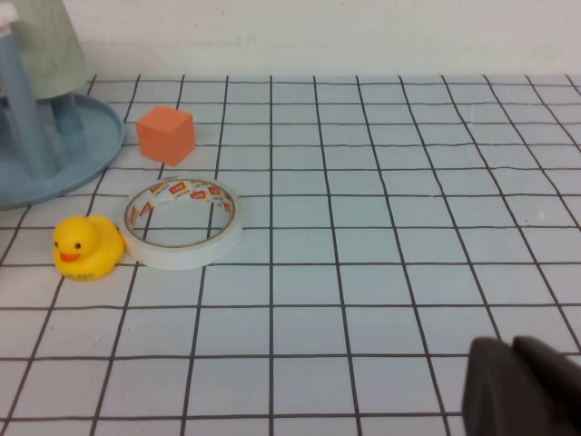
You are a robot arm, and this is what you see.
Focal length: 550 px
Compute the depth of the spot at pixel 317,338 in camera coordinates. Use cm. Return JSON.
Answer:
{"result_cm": 36.6}
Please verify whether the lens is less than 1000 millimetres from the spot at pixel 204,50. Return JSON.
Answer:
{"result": true}
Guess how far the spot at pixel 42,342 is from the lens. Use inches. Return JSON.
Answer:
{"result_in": 14.1}
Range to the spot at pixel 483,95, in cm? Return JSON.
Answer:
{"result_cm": 62.8}
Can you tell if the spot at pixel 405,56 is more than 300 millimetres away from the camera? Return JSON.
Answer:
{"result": true}
